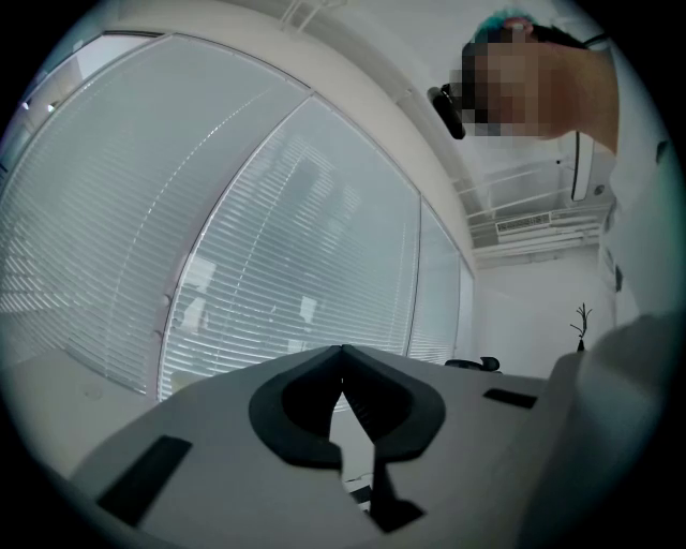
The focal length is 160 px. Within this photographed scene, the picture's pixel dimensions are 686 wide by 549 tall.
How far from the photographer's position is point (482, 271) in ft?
8.975

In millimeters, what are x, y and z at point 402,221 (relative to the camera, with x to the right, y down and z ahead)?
(392, -347, 1013)

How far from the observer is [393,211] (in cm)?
96.1

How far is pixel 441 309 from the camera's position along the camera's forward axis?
128.8 cm

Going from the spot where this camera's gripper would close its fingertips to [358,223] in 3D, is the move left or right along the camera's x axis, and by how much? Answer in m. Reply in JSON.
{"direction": "right", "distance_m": 0.064}

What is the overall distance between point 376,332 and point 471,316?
2.445 meters

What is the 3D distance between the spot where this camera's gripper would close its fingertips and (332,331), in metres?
0.528

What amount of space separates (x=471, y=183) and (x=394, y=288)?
2630 millimetres

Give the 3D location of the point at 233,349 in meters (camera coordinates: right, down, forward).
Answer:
(-0.318, 0.218, 0.388)

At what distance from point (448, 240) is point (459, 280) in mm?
557

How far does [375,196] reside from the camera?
861 mm

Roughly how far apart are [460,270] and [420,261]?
1.245m

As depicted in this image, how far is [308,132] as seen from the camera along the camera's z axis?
61.6 centimetres

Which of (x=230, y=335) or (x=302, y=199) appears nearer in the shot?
(x=230, y=335)

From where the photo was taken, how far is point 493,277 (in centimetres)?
256.3

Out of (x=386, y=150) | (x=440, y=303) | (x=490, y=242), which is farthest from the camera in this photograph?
(x=490, y=242)

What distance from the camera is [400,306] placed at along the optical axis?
2.961ft

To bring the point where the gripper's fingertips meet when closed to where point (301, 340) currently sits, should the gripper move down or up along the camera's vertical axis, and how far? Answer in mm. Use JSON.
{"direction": "down", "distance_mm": 179}

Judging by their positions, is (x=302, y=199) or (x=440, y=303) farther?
(x=440, y=303)

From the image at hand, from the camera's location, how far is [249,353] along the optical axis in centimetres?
41.5

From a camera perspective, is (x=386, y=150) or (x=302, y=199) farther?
(x=386, y=150)

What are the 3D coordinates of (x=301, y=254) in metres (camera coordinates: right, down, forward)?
(-0.148, -0.067, 0.559)

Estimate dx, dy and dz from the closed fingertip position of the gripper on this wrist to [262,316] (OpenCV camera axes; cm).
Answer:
(-25.7, 7.9, 34.5)

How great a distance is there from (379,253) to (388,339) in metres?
0.459

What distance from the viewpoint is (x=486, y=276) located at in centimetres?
267.2

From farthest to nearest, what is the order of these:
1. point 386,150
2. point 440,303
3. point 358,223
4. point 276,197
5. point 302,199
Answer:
point 440,303 → point 386,150 → point 358,223 → point 302,199 → point 276,197

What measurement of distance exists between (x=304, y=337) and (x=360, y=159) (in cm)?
96.7
